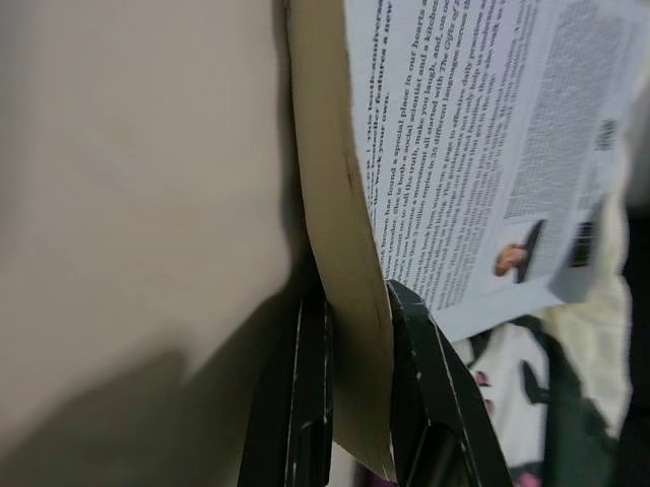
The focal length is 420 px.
I need to know which of the surface at [348, 436] and the surface at [630, 64] is farther from the camera. The surface at [630, 64]
the camera and the surface at [282, 259] less than 40 millimetres apart? Nope
Determine whether the surface at [266, 274] or the surface at [501, 457] is closer to the camera. The surface at [501, 457]
Taking depth into account, what's the distance between the surface at [501, 457] and the surface at [282, 259]? Use millimetres. No need to be exact. Write numbers in words. Fifty-eight millimetres
I'd like the distance from the camera to the surface at [434, 41]. Use millimetres. No need to be exact. Write numbers in words. Ninety-six millimetres
is the surface at [602, 60] closer than 100 millimetres to the camera Nope
